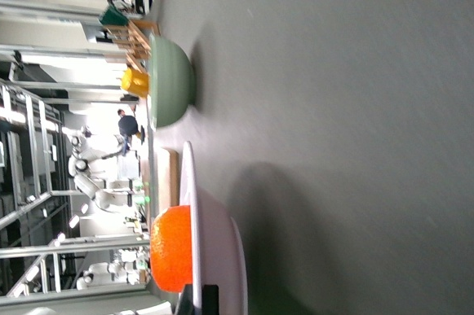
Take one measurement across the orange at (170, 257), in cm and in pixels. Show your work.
True span ≈ 6.0 cm
Edge pixels: (169, 208), (172, 292)
Span in the image = √((172 − 169)² + (292 − 208)²) = 84 px
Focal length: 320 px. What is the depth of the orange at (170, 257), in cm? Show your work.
Distance from the camera = focal length × true span / span in the image = 320 × 6.0 / 84 = 22.9 cm
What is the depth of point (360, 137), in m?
0.123
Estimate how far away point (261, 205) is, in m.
0.221
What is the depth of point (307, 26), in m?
0.157
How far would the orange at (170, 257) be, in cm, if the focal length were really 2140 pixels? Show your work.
Distance from the camera = focal length × true span / span in the image = 2140 × 6.0 / 84 = 152.9 cm
